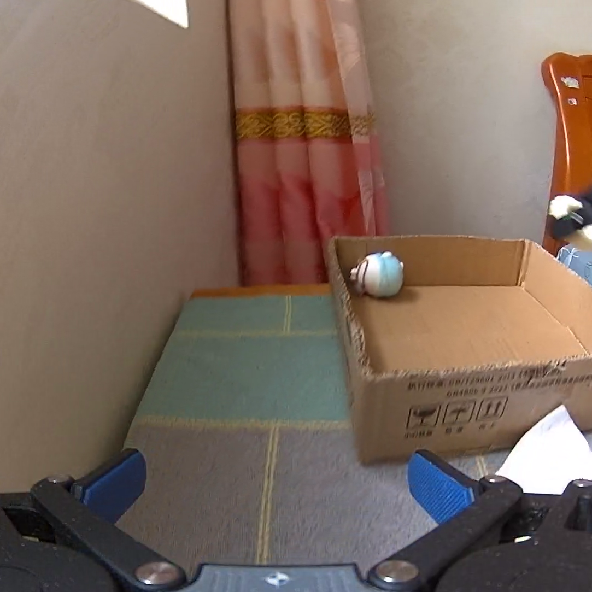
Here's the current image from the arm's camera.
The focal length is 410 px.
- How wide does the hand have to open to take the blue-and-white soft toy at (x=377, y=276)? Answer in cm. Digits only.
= 5.5
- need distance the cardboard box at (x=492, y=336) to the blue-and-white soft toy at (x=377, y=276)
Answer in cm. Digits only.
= 13.0
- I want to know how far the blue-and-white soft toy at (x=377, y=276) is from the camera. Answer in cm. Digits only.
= 39.8
